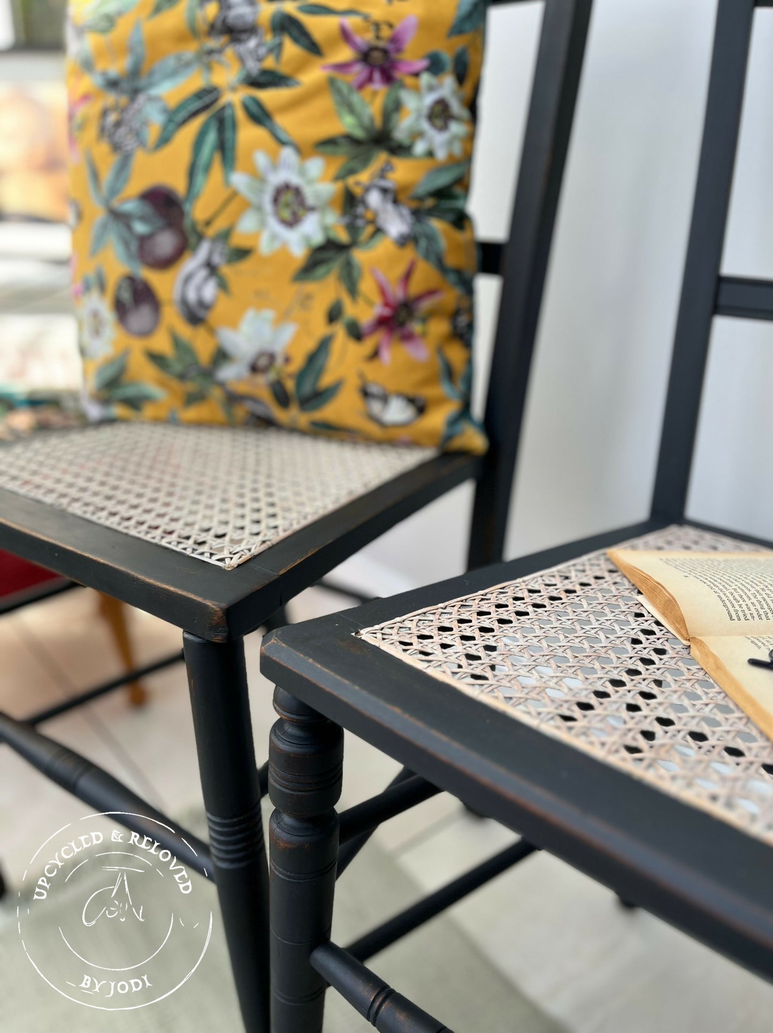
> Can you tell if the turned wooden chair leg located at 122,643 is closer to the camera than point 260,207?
Nope
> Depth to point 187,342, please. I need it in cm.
About 127.7 cm
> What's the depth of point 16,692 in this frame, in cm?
About 176.6 cm
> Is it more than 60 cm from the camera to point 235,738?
Yep
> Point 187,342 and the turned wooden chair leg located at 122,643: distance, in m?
About 0.623 m
